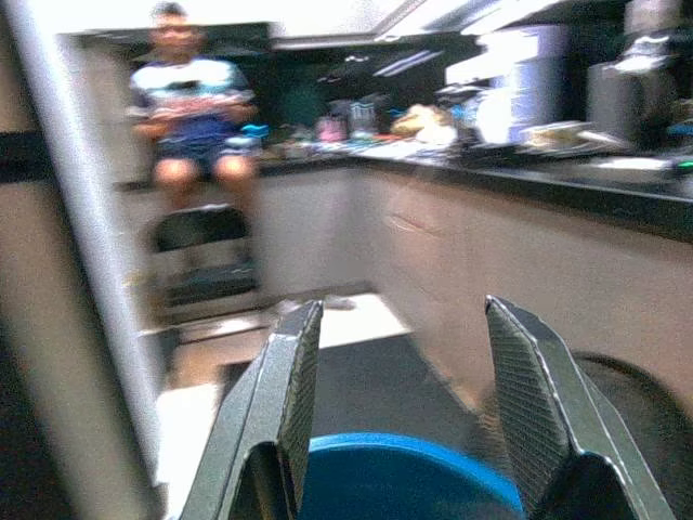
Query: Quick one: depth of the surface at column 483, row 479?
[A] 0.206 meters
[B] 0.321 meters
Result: [B] 0.321 meters
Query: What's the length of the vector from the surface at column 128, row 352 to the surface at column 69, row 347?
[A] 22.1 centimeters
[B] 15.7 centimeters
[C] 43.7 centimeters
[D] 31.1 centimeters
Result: [B] 15.7 centimeters
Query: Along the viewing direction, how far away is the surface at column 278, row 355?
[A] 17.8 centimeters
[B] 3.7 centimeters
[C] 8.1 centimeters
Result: [C] 8.1 centimeters
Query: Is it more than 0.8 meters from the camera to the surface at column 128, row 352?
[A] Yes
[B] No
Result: [A] Yes
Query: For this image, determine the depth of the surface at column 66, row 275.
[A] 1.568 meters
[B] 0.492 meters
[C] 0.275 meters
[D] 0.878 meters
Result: [D] 0.878 meters
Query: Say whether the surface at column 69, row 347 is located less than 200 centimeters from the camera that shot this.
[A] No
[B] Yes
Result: [B] Yes
